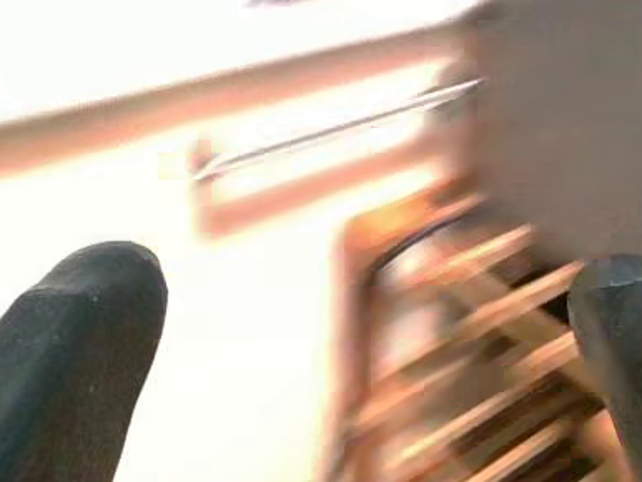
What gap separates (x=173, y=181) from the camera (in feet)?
1.151

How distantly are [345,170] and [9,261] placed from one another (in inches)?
7.64

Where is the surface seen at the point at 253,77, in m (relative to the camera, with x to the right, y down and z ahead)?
(-0.035, -0.084, 0.344)

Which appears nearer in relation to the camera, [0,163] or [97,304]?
[97,304]

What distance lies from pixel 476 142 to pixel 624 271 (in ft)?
1.233

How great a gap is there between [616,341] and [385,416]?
0.475 meters

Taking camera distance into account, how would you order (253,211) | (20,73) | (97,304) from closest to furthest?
(97,304)
(20,73)
(253,211)

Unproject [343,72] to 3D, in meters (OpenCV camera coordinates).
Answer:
(0.012, -0.094, 0.373)

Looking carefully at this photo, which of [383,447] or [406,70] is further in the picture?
[383,447]

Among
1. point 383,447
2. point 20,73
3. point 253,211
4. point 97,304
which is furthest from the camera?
point 383,447

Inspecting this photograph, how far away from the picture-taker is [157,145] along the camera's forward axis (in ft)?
1.095

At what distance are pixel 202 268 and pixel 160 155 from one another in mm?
82

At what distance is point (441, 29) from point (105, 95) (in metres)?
0.202

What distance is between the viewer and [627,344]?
8.7 centimetres

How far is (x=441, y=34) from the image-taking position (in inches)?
15.65

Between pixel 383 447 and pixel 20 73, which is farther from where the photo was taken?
pixel 383 447

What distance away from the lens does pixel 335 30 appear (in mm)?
348

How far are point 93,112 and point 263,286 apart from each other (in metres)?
0.166

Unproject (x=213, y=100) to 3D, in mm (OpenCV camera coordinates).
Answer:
(-54, -71, 337)

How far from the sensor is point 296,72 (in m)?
0.356

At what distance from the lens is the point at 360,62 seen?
0.376 m

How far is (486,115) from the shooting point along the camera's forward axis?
436 mm

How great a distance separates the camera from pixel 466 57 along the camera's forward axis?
0.418 metres
